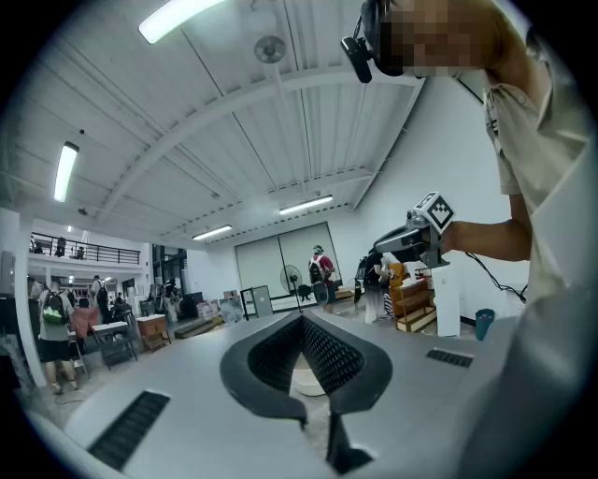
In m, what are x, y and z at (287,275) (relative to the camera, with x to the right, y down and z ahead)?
(-0.293, 0.922, 3.815)

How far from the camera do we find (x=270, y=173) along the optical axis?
2.319 meters

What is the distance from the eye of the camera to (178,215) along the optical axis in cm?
276.4

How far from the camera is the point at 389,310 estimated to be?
2.005m

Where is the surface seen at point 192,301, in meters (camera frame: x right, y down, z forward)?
(-3.616, 2.041, 3.962)

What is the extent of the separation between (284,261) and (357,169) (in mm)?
2963

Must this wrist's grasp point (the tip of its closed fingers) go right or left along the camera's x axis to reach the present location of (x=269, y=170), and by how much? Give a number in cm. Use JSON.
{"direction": "left", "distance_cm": 49.2}

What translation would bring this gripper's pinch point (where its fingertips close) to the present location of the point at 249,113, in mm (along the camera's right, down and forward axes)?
(-538, -1473, 1091)

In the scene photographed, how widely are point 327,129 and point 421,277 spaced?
2.602m

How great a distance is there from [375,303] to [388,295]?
28.4cm

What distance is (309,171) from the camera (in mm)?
2462

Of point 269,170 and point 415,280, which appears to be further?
point 269,170

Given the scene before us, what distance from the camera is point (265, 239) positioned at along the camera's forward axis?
162.96 inches

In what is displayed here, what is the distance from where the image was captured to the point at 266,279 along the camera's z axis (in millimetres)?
4001

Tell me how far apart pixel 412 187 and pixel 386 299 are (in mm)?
1901

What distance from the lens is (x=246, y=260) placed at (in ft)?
13.558

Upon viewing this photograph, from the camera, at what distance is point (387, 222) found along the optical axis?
2.792m

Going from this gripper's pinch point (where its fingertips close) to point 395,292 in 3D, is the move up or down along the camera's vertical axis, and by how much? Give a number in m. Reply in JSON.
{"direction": "down", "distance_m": 0.699}

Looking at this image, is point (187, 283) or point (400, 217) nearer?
point (400, 217)

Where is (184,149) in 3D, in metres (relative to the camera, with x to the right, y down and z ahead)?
(-1.452, -1.190, 1.326)

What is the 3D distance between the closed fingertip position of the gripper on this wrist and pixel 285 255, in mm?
3976

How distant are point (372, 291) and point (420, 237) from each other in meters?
2.291

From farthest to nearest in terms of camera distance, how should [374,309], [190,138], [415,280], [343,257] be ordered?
[343,257] > [374,309] > [415,280] > [190,138]

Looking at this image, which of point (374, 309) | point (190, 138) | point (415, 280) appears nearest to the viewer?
point (190, 138)

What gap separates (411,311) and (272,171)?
325.2 centimetres

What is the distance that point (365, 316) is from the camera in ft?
7.295
